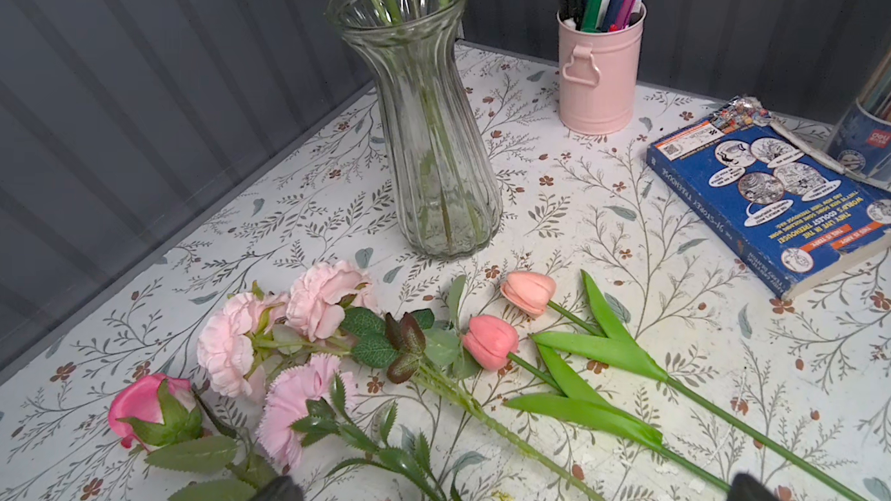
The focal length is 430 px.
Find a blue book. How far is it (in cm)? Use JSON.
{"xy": [799, 216], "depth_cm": 38.1}
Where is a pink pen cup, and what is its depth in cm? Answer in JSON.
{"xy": [597, 60], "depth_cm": 45.1}
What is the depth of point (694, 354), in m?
0.342
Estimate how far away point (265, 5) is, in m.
0.511
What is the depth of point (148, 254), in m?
0.477
